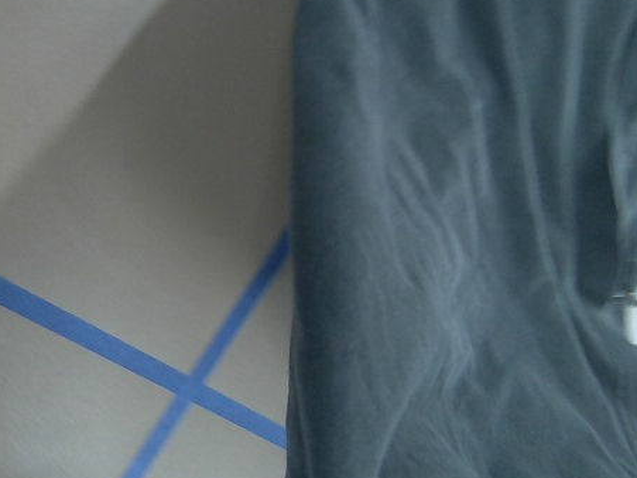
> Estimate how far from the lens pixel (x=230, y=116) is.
It's roughly 29.0 cm from the lens.
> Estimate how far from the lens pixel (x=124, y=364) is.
It's roughly 28.6 cm from the lens.
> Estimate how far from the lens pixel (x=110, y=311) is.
It's roughly 27.8 cm from the lens.
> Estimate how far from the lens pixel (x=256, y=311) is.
It's roughly 31.7 cm from the lens.
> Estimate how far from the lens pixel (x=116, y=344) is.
It's roughly 28.2 cm from the lens.
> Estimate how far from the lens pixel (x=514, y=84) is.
It's roughly 34.5 cm from the lens.
